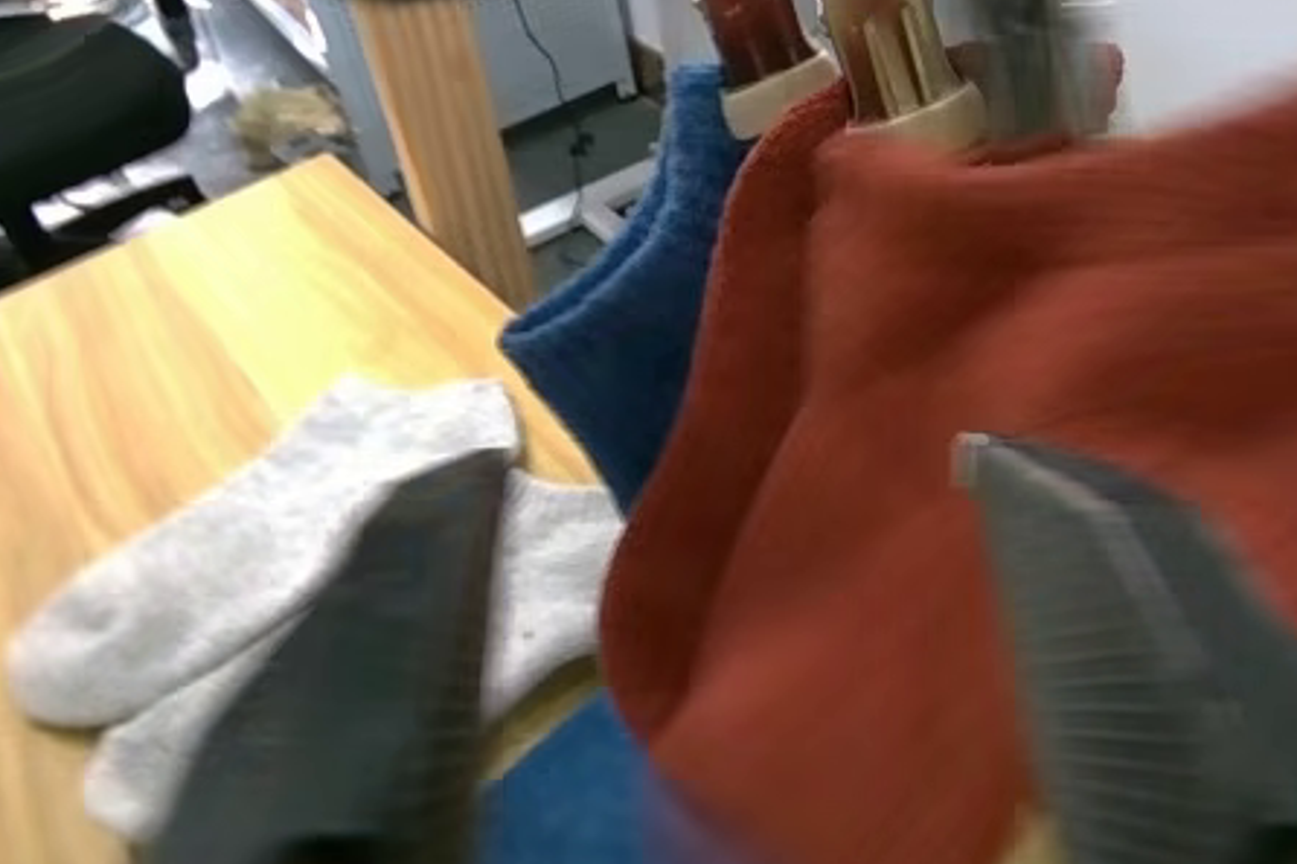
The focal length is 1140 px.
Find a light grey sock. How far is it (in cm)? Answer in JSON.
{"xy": [199, 586], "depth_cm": 42.4}
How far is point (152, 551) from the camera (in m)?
0.435
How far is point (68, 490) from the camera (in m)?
0.498
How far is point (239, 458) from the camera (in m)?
0.501
